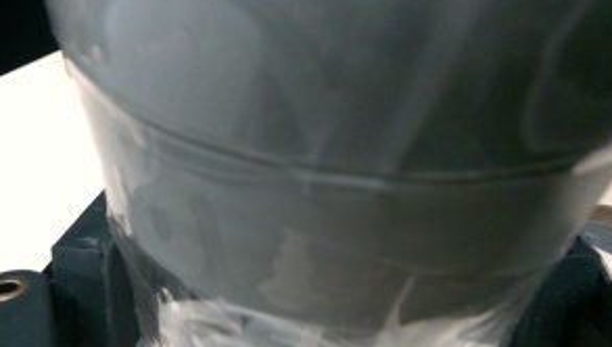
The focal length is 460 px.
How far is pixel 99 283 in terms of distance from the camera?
68mm

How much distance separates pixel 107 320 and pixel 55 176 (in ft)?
0.99

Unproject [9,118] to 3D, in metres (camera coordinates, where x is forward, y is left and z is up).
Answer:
(0.386, 0.270, 0.051)

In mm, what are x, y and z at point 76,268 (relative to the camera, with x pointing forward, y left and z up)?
(68, 36, -15)

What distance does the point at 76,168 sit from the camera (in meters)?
0.34

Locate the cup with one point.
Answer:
(339,128)

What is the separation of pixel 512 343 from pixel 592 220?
28.1 centimetres

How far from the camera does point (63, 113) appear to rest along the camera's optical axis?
15.45 inches

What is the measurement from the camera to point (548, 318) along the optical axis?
3.05 inches

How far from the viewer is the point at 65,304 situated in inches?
2.70

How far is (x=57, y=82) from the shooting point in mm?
437

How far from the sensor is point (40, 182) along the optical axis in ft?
1.05

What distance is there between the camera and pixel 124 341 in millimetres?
75
